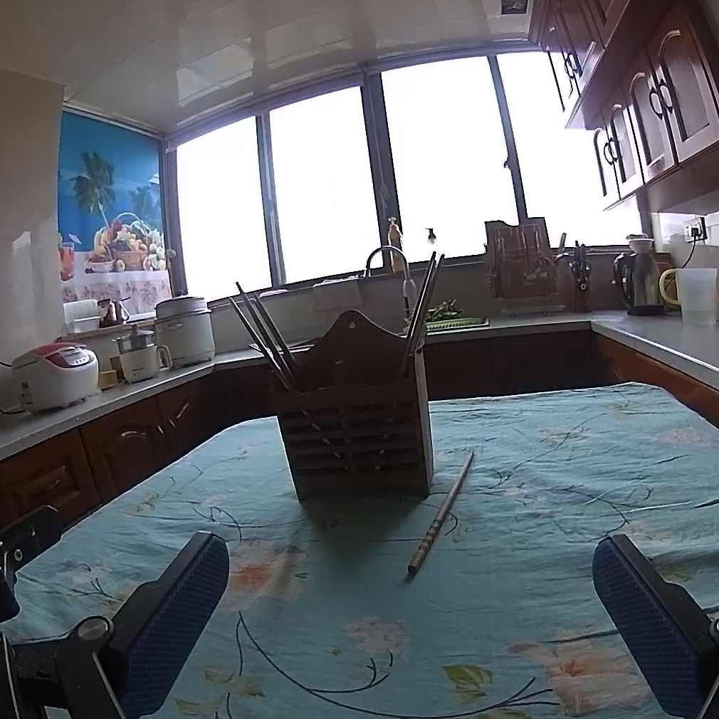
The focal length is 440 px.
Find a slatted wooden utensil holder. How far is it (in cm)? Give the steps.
Position in the image: (353, 438)
Edge pixels: (341, 315), (359, 494)
Apparent size = √((359 − 341)² + (494 − 315)²) = 180 px
True size ≈ 19.1 cm
Distance from the camera = focal length × true size ÷ apparent size = 440 × 19.1 ÷ 180 = 46.7 cm
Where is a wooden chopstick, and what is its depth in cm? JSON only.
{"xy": [440, 518], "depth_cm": 37.3}
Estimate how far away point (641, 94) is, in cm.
100.6
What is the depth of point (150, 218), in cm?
204.8
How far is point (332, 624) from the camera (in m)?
0.255
